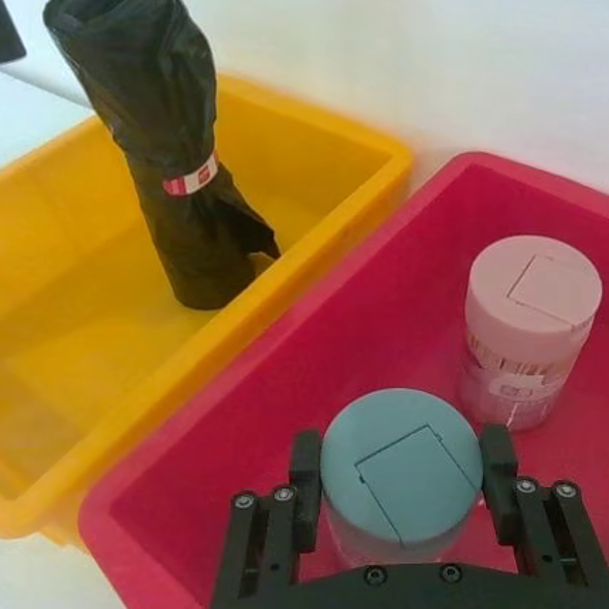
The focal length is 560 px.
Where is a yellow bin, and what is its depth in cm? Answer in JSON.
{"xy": [9, 458], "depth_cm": 26.1}
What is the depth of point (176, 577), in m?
0.16
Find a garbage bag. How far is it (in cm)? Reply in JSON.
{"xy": [172, 159], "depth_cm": 23.1}
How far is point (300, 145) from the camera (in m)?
0.32
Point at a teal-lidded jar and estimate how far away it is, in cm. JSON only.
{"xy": [398, 469], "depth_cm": 16.6}
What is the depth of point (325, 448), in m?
0.17
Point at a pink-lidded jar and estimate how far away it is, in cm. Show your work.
Location: (531, 320)
Opposite edges: (465, 322), (585, 342)
Apparent size = sqrt((585 - 465)^2 + (342 - 322)^2) = 122 px
Actual size: about 4.5 cm
Depth = focal length * actual size / apparent size = 560 * 4.5 / 122 = 20.7 cm
